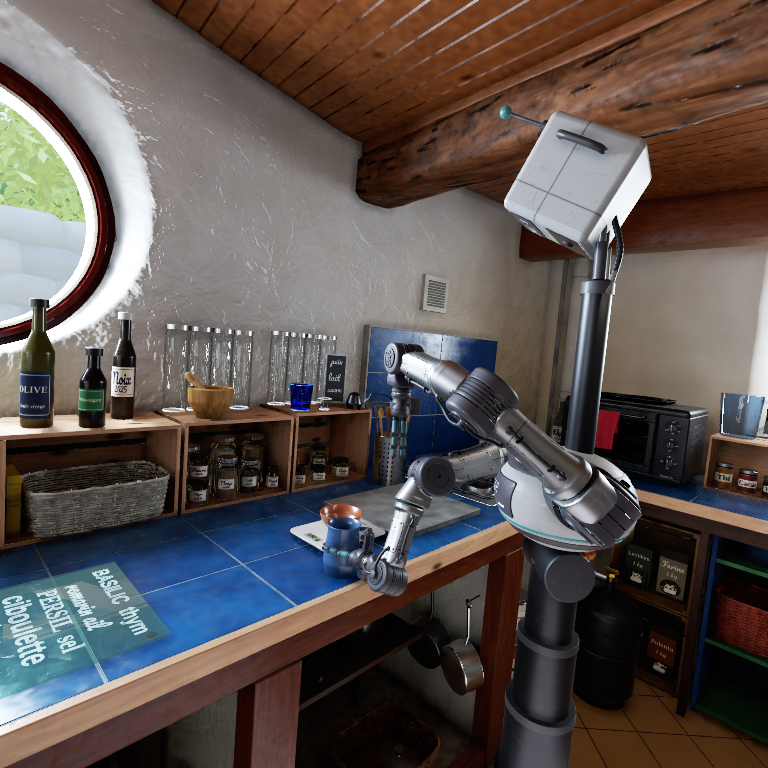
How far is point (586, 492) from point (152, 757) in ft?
4.656

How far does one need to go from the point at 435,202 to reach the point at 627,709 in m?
2.419

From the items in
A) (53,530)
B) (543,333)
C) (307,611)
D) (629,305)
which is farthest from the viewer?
(543,333)

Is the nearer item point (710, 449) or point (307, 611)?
point (307, 611)

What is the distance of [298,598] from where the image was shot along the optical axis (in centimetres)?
95.9

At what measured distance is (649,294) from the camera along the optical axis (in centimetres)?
261.5

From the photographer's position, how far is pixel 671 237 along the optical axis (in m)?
2.185

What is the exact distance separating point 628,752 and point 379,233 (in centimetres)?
229.3

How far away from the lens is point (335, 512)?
1332 millimetres

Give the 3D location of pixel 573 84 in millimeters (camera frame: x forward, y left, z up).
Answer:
(1185, -484, 764)

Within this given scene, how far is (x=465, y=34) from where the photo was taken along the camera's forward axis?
1.242 meters

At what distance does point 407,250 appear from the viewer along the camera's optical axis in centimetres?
222.1

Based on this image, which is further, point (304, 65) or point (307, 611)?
point (304, 65)

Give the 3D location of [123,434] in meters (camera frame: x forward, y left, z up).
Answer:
(1.434, 0.804, -0.156)

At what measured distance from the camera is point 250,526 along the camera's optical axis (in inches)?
51.33

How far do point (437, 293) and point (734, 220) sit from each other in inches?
51.65

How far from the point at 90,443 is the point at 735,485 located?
2.702 m

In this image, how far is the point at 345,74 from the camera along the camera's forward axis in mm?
1524

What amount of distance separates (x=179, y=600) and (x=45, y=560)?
365 mm

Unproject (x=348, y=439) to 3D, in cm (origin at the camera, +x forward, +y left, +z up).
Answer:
(193.6, 14.8, -23.1)

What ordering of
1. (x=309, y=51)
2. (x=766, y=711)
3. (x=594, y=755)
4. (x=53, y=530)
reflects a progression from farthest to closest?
(x=766, y=711) → (x=594, y=755) → (x=309, y=51) → (x=53, y=530)

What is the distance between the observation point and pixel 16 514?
1100mm

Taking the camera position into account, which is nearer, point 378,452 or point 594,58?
point 594,58
